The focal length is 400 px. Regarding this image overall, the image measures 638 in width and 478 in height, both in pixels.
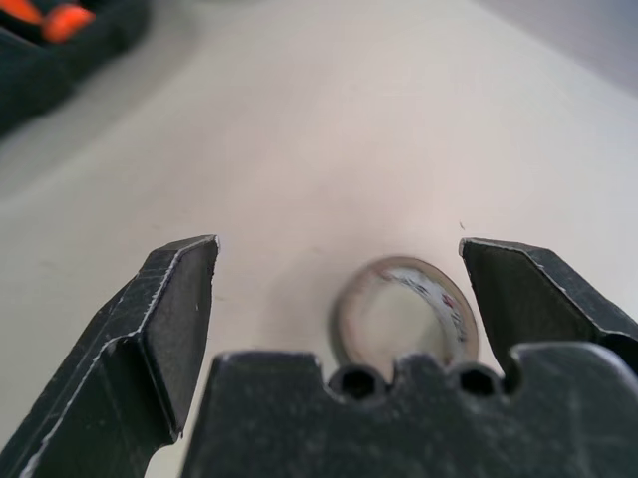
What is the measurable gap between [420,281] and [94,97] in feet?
0.507

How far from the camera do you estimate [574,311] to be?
63mm

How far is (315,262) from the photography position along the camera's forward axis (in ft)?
0.499

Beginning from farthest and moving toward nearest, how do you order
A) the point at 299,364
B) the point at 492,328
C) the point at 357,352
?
the point at 357,352, the point at 492,328, the point at 299,364

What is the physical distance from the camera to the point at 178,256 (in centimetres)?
7.6

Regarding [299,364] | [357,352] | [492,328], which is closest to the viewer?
[299,364]

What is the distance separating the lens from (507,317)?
84 millimetres

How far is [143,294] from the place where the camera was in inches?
2.56

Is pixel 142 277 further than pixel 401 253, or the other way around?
pixel 401 253

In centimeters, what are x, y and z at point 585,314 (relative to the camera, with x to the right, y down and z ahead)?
(4.2, 1.2, 6.1)

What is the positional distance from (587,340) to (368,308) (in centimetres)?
9.2

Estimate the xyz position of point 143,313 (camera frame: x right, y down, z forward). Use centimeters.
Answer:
(-2.6, 1.2, 6.1)

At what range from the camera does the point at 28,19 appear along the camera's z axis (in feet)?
0.496

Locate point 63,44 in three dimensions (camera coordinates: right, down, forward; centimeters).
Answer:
(-9.3, -7.1, 14.6)

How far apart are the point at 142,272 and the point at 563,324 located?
73mm

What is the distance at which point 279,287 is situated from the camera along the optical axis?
0.476ft

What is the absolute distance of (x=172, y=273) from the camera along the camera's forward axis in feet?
0.231

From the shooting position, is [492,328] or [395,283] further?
[395,283]

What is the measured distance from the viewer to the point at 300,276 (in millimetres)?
149

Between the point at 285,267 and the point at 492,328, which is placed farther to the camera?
the point at 285,267

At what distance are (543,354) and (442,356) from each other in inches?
3.89

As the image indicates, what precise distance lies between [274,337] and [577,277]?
0.095m
